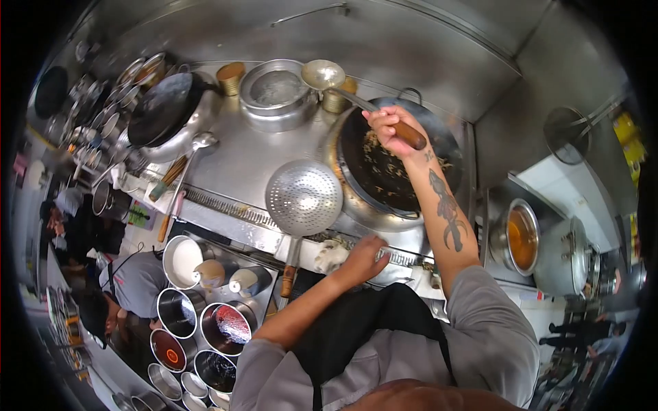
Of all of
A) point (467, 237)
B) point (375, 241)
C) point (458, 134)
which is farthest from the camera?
point (458, 134)

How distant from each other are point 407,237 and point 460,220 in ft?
3.45

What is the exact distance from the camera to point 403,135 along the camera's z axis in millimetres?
318

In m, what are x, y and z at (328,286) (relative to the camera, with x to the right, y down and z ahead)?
(-0.005, 0.163, 0.423)

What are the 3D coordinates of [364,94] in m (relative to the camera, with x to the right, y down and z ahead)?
(0.154, -0.525, 0.849)

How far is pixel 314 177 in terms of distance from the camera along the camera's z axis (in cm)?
75.5

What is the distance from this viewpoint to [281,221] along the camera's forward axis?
0.67 m

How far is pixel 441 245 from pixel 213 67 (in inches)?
53.02

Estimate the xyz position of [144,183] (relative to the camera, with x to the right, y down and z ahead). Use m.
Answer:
(-0.946, -0.133, 0.749)

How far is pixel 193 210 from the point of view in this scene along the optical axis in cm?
67.6

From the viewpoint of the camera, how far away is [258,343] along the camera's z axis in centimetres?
32.5

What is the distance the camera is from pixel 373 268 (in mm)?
438

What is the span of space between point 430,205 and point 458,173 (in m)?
0.45

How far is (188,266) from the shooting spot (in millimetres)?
553

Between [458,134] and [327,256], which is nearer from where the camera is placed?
[327,256]

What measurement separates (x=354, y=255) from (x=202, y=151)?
2.684ft

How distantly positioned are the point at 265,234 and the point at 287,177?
0.700 ft

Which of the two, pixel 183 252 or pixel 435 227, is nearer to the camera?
pixel 435 227

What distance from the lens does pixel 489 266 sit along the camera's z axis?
0.64m

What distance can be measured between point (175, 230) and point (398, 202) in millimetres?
1658

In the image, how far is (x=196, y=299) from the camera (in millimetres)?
606

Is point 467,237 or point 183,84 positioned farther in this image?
point 183,84

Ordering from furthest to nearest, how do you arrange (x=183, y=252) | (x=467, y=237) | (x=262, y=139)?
(x=262, y=139)
(x=183, y=252)
(x=467, y=237)
